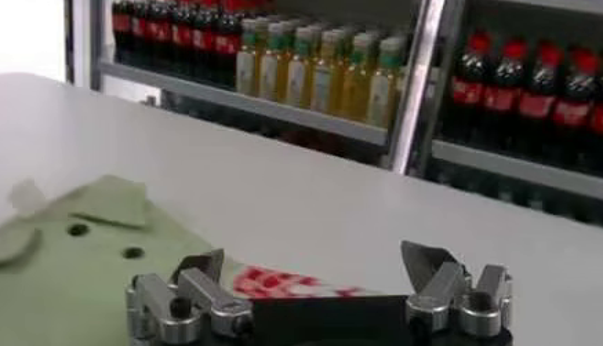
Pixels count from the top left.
Q1. How do point <148, 72> and point <6, 58> compare, which is closer to the camera?
A1. point <148, 72>

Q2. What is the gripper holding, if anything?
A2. Nothing visible between its jaws

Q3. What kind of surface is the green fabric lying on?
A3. A plain white tabletop

Q4. Next, the distance between the spot at <39, 301> and point <558, 302>.
A4. ~39.8 cm

Q5. Depth of the spot at <39, 301> from the viewer?
A5. ~29.1 cm

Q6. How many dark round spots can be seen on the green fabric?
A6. There are two dark round spots on the green fabric.

